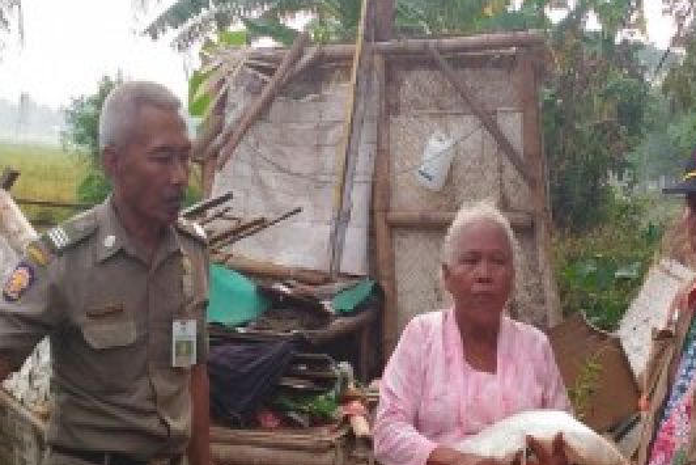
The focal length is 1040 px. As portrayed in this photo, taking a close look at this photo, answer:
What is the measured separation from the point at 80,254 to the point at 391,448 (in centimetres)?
102

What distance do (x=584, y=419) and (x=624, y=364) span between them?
53 cm

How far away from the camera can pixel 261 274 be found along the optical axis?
7443 mm

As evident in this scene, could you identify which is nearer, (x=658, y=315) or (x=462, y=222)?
(x=462, y=222)

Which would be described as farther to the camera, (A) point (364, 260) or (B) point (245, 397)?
(A) point (364, 260)

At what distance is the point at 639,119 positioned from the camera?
14083 millimetres

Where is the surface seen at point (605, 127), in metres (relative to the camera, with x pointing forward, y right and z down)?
(12.63, 3.18, -1.30)

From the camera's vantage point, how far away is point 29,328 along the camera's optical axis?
9.30ft

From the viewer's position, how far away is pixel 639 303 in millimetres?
6804

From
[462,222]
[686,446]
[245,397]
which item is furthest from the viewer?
[245,397]

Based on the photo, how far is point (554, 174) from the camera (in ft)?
40.9

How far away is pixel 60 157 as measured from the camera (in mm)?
37277

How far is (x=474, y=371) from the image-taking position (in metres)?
2.68

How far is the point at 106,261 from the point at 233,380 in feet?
8.16

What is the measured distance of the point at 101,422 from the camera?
9.39 feet

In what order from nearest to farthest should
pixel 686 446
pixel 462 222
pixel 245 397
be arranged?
1. pixel 686 446
2. pixel 462 222
3. pixel 245 397

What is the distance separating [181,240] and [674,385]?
152 centimetres

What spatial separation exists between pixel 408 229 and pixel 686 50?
894 centimetres

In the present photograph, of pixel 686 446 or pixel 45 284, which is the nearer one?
pixel 686 446

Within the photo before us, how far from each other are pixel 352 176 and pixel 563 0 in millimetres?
7065

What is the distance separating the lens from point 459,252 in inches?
104

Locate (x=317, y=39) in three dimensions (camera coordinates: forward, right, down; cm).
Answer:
(1145, -31, -207)

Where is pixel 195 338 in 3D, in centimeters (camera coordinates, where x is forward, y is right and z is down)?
(303, -43, 31)
